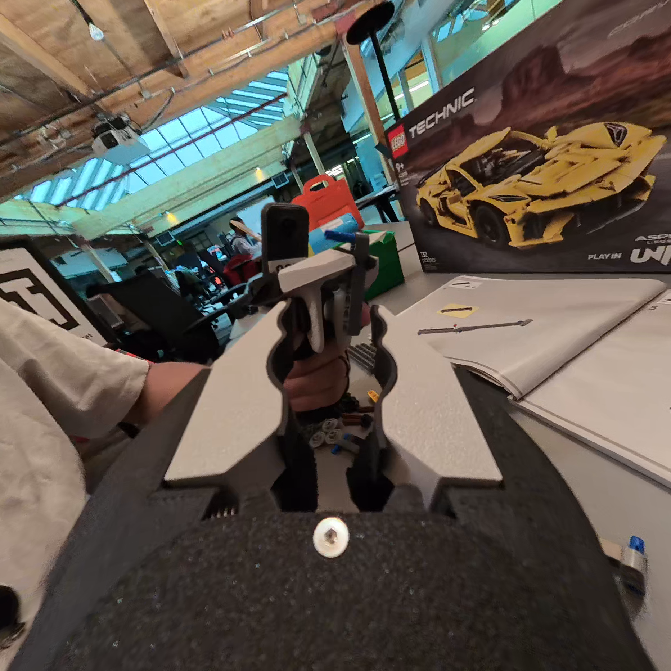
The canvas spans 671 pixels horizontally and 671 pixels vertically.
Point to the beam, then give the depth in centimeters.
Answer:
[358, 283], 15.5 centimeters

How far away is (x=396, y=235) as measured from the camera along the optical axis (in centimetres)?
101.5

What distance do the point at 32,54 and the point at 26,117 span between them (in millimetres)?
1259

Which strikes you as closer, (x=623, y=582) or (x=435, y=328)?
(x=623, y=582)

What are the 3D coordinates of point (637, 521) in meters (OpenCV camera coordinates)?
(0.157, 0.096, 0.149)

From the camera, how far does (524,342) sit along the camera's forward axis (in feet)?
0.886

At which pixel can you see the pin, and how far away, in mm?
[338,235], 150 mm

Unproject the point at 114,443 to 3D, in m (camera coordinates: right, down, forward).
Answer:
(-1.779, 0.868, 2.345)

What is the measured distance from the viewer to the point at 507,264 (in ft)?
1.407

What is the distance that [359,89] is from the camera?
437.9cm

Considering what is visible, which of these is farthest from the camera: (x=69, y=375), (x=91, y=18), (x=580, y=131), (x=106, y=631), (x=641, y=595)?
(x=91, y=18)

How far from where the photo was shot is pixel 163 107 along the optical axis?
400.5 cm

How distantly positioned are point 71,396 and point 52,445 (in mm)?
66

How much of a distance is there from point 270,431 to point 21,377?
1.448 feet

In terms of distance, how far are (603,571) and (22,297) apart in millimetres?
898

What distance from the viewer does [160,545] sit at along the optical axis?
0.170 ft

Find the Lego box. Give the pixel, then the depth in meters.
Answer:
(544, 171), 0.331 meters

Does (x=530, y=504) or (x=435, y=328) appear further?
(x=435, y=328)

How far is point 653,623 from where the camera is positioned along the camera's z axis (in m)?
0.121

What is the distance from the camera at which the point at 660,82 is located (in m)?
0.235
